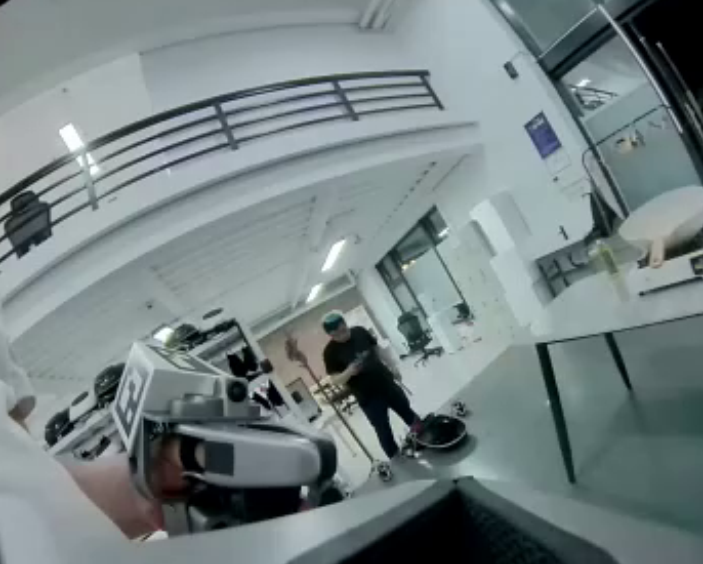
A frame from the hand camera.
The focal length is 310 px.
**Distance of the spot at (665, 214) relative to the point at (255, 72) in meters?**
3.85

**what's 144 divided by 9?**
it's 16

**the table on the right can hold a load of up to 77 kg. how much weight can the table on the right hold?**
up to 77 kg

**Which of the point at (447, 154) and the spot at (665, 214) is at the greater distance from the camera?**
point at (447, 154)

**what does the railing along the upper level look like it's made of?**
it looks like it's made of dark painted metal.

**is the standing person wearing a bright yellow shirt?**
no, it's black

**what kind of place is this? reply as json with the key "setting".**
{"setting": "indoor workspace or lab with an upper level"}

